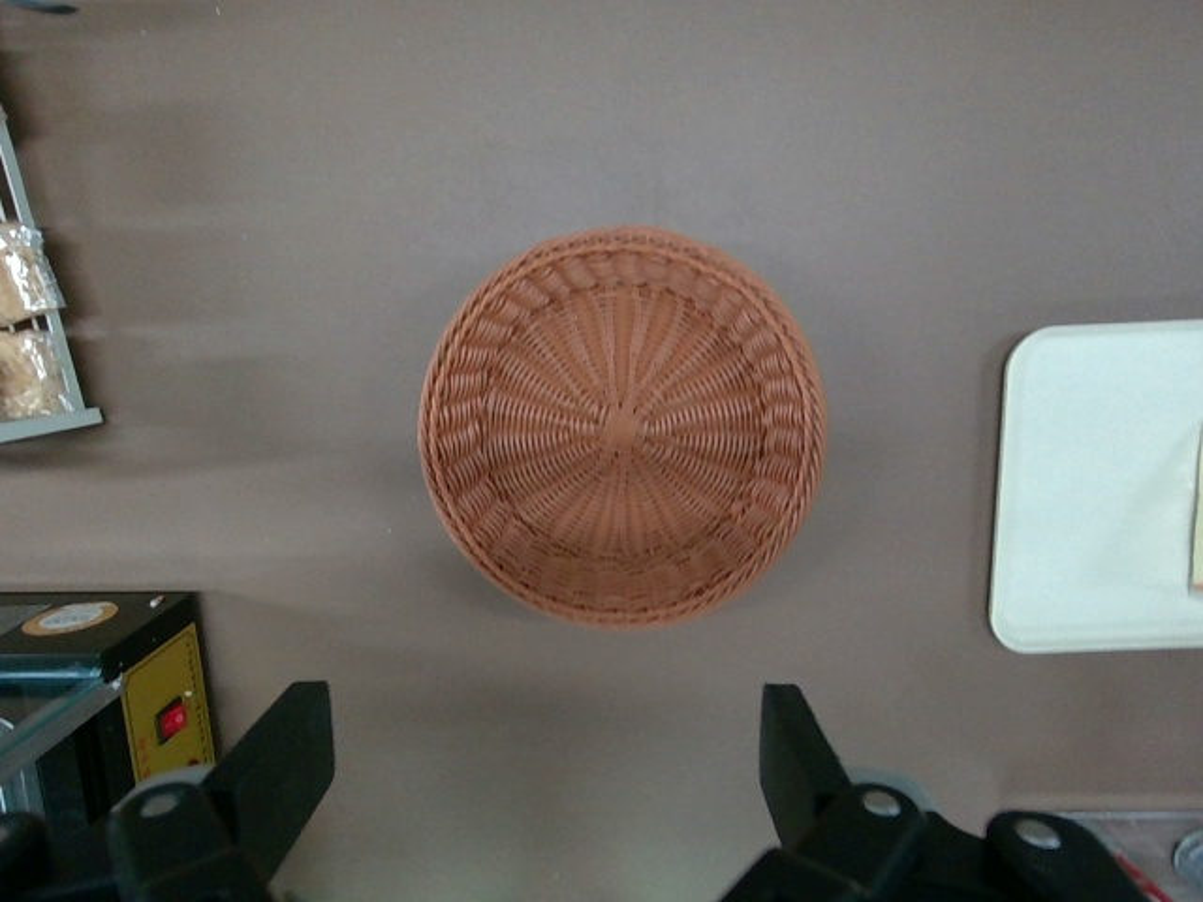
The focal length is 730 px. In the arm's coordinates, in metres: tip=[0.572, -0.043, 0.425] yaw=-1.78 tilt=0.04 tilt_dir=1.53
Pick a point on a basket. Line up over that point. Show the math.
Basket: at (624, 423)
Spot straight below the gripper: (608, 436)
Offset right in the image ≈ 0.013 m
Offset up in the image ≈ 0.010 m
Image right, in the arm's axes = (cos(yaw), sin(yaw)) = (cos(-1.78), sin(-1.78)) = (-0.208, -0.978)
Image up, in the arm's axes = (-sin(yaw), cos(yaw)) = (0.978, -0.208)
Move = offset right × image right + offset up × image up = 0.013 × (-0.208, -0.978) + 0.010 × (0.978, -0.208) = (0.007, -0.015) m
Target = tip + move = (0.572, -0.043) + (0.007, -0.015) = (0.579, -0.058) m
Length of the move = √(0.007² + (-0.015)²) = 0.017 m
Already lined up (within 0.02 m)? 0.017 < 0.02, so yes
